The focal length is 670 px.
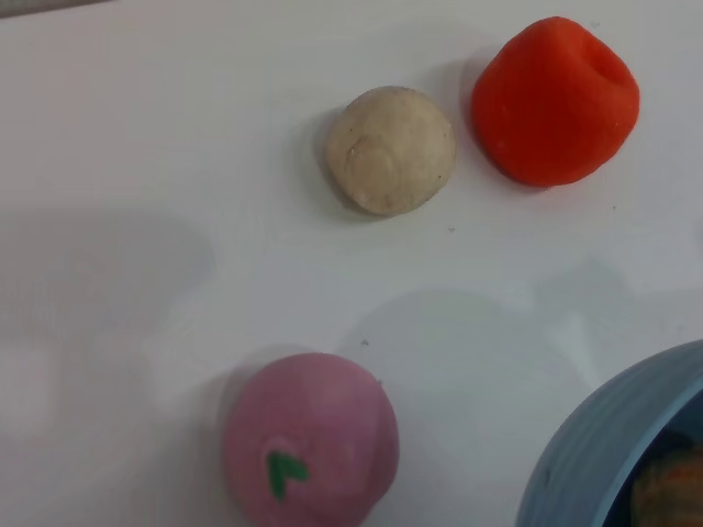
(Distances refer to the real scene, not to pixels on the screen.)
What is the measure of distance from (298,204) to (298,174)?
17 mm

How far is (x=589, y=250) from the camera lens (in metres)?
0.356

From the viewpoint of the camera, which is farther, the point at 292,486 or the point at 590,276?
the point at 590,276

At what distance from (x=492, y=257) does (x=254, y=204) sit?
121 millimetres

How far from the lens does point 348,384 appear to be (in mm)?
230

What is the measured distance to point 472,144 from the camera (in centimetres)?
35.8

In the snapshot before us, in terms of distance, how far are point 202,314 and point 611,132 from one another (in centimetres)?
20.9

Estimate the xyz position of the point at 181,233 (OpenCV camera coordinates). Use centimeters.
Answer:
(-6.8, -1.4, 28.1)

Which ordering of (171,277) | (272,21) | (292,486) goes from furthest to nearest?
(272,21)
(171,277)
(292,486)

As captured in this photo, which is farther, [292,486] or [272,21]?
[272,21]

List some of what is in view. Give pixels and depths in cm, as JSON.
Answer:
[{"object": "beige ball", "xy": [389, 148], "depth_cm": 28.4}, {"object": "pink fruit", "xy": [311, 443], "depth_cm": 21.9}, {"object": "red fruit", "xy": [558, 99], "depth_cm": 31.9}, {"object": "white table", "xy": [165, 131], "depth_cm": 29.8}]

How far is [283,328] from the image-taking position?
28.0cm

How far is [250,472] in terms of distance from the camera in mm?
227

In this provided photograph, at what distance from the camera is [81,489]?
23.2cm

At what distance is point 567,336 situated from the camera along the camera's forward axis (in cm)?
32.9

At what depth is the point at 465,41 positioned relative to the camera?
0.388 metres

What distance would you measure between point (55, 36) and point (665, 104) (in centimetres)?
35.5

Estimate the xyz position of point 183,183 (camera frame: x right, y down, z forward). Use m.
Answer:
(-0.070, -0.036, 0.291)
